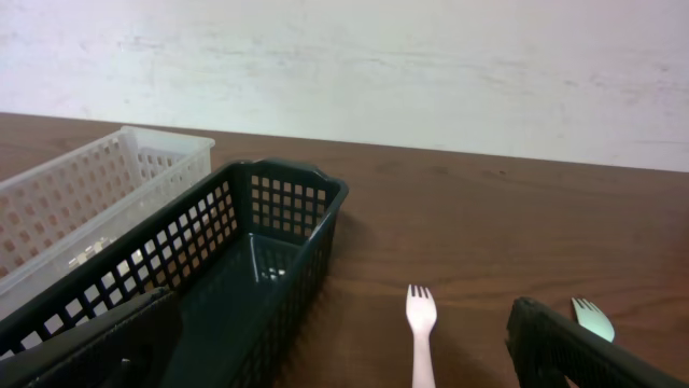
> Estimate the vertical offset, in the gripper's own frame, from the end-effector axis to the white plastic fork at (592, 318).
down by 5.8 inches
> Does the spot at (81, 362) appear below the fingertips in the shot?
yes
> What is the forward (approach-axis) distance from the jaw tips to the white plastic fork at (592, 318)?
roughly 6.0 inches
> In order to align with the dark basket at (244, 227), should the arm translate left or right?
left
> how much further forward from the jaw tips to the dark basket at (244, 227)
roughly 9.9 inches
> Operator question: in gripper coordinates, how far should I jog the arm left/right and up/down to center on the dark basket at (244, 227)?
left by 4.1 inches / down by 4.6 inches
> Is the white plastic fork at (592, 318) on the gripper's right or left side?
right
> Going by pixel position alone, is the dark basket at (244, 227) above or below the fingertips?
above
